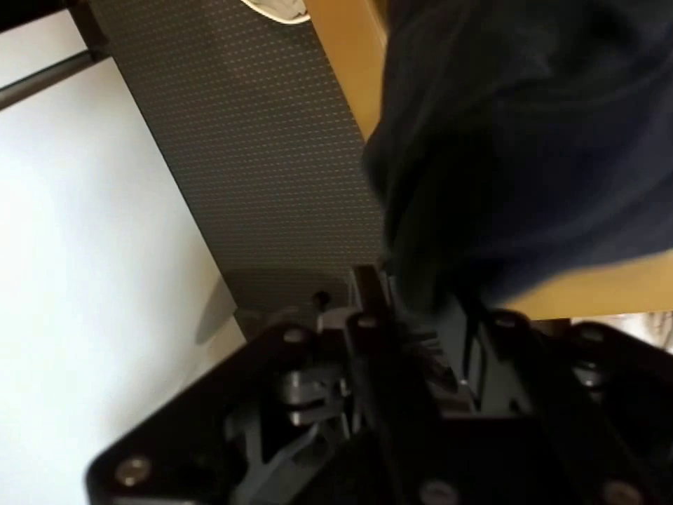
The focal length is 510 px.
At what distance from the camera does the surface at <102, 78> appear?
155.4 cm.
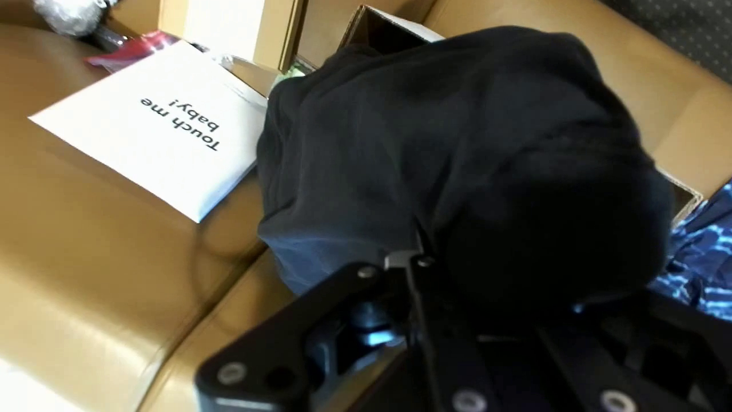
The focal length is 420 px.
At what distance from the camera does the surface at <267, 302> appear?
52.5 cm.
